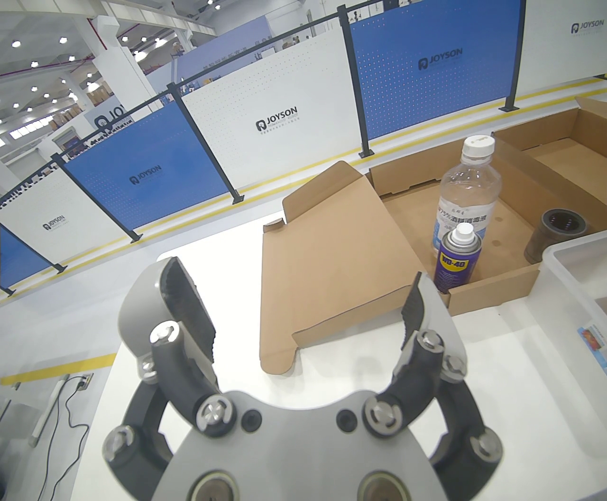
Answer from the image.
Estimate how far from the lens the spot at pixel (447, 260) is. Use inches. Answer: The spot at pixel (447, 260) sits about 11 in away.
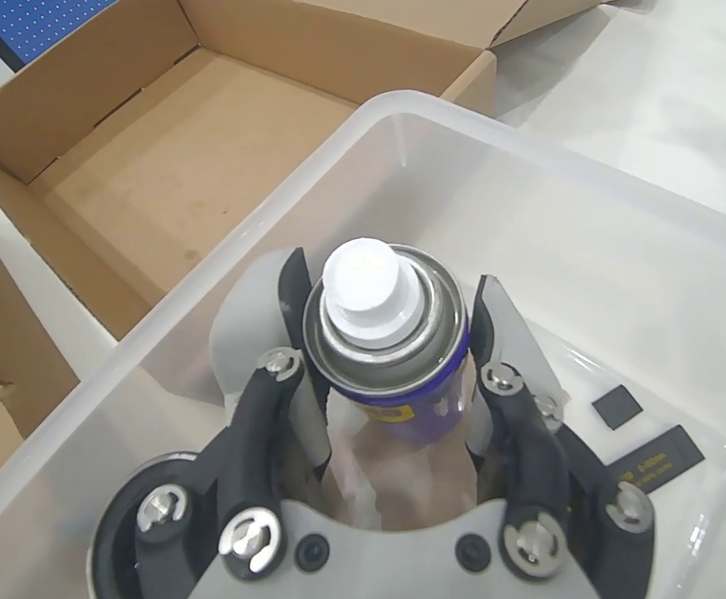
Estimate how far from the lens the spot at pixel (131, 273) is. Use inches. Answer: The spot at pixel (131, 273) sits about 10 in away.
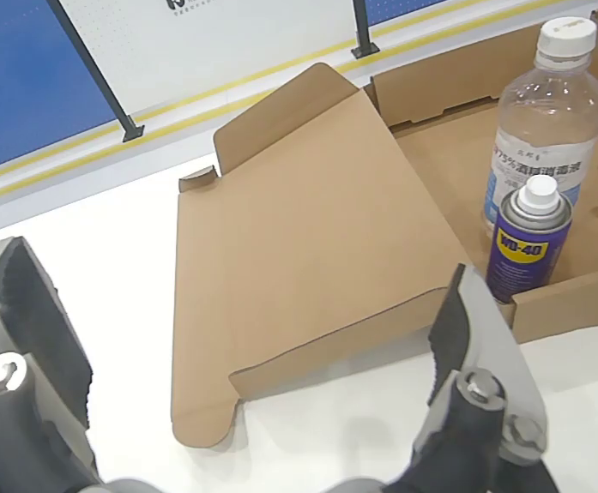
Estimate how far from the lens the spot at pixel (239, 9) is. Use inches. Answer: The spot at pixel (239, 9) sits about 84 in away.
